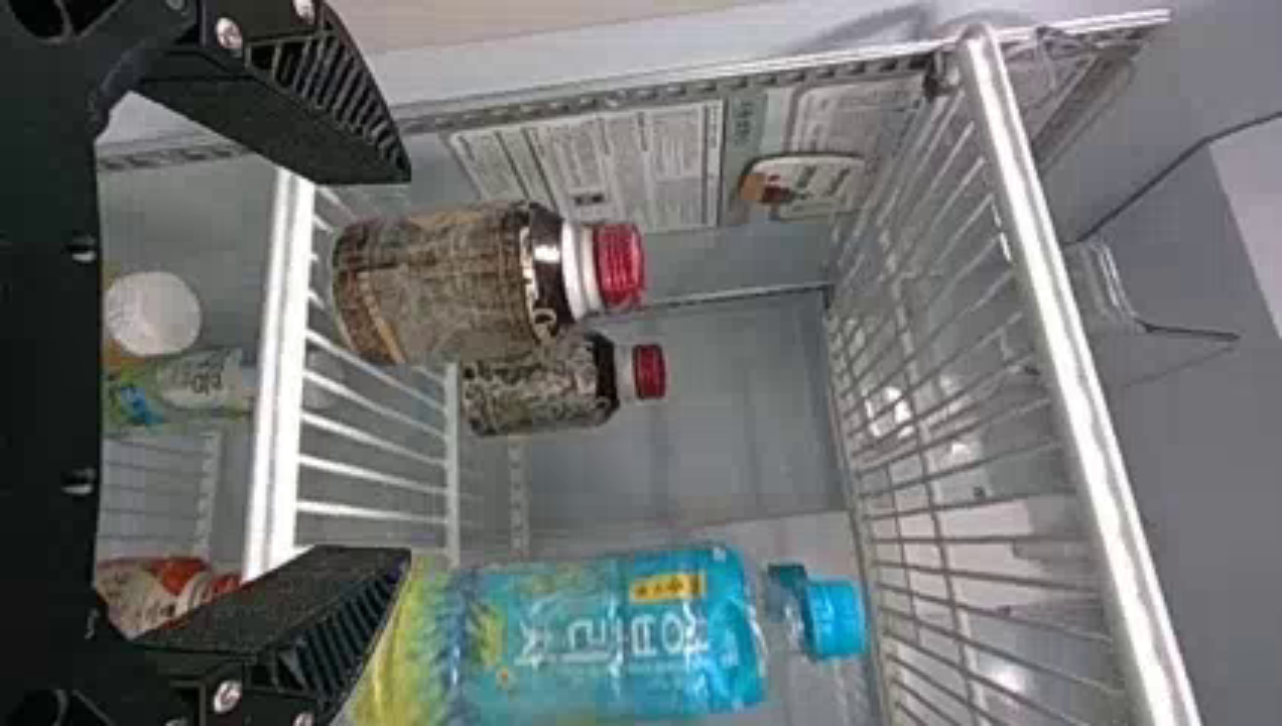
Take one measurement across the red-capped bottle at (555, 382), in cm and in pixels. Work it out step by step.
Physical size ≈ 13.0 cm
Edges: (460, 394), (664, 370)
Size in the image = √((664 − 460)² + (394 − 370)²) = 205 px
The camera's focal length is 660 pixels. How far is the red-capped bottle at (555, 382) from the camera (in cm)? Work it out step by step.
Depth = focal length × physical size / size in the image = 660 × 13.0 / 205 = 41.9 cm
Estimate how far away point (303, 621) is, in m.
0.13
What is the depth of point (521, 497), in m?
0.56
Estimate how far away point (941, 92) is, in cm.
29.7
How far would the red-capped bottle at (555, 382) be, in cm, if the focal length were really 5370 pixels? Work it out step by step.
Depth = focal length × physical size / size in the image = 5370 × 13.0 / 205 = 340.5 cm
